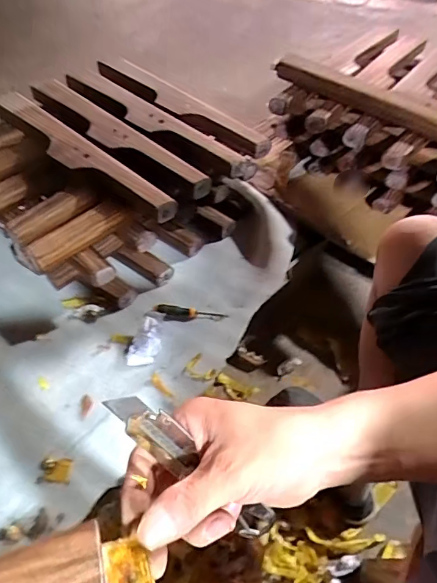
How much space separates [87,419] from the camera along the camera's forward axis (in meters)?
0.686

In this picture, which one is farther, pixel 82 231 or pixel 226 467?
pixel 82 231

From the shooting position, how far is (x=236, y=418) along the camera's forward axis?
26.3 centimetres

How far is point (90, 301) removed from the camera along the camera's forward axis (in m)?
0.838

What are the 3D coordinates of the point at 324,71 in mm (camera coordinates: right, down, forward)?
(264, -549, 1085)

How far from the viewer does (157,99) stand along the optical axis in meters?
1.041

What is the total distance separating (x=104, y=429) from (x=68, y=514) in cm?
12.3

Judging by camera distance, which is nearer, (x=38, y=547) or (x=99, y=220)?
(x=38, y=547)

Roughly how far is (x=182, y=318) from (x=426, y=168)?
624 mm

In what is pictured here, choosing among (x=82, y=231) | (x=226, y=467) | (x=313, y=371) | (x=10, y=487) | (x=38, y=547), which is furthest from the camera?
(x=313, y=371)

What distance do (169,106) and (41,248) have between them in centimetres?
49.0

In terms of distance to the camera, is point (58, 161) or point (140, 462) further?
point (58, 161)

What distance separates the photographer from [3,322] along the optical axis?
819 mm

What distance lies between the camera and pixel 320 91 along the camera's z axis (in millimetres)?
1078

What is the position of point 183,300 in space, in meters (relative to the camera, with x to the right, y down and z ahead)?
(-0.068, 0.017, 0.844)

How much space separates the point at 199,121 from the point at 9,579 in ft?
2.983

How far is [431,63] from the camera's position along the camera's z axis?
114.7 centimetres

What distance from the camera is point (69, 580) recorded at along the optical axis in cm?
20.4

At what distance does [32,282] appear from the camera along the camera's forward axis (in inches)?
34.34

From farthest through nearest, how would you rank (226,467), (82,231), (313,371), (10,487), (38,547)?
1. (313,371)
2. (82,231)
3. (10,487)
4. (226,467)
5. (38,547)

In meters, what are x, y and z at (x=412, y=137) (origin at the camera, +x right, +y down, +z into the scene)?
(0.396, -0.314, 0.886)

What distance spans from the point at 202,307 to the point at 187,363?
133mm

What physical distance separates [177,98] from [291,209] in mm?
375
